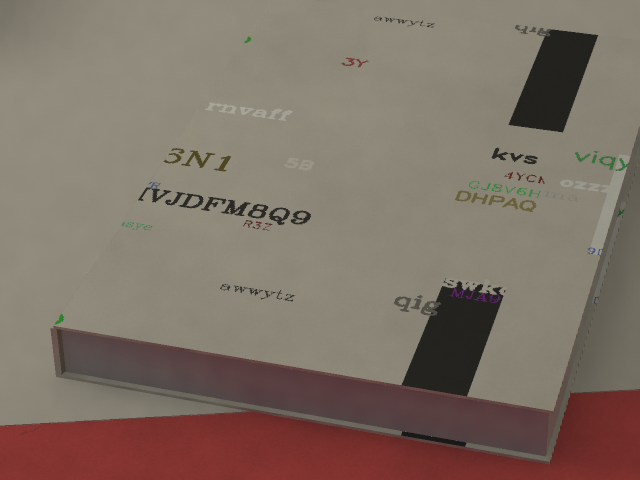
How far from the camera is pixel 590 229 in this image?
61.2cm

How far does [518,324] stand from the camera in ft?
1.875

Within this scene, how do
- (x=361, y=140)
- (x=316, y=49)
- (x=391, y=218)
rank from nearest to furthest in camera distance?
(x=391, y=218) < (x=361, y=140) < (x=316, y=49)

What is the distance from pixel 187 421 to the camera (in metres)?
0.568

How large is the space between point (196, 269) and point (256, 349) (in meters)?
0.045

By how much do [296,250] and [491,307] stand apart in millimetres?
67

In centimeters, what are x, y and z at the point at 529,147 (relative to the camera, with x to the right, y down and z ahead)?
(7.1, -3.1, 65.4)

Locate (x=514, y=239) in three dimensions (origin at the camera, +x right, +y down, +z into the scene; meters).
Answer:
(0.061, 0.000, 0.608)

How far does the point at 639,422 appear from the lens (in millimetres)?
564

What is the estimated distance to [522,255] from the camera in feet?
1.971

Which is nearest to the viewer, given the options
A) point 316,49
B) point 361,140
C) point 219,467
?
point 219,467

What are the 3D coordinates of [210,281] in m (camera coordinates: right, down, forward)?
(-0.034, 0.013, 0.592)

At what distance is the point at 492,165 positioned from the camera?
64.5cm

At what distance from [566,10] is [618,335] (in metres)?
0.217

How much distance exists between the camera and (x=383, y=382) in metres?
0.550

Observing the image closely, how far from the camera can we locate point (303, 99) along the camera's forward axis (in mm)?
682

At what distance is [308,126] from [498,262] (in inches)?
4.02

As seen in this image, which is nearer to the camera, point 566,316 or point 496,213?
point 566,316

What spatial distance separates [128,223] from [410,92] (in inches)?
4.89

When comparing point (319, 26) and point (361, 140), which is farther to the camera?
point (319, 26)

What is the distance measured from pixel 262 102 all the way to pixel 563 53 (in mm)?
114

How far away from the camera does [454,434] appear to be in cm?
55.5
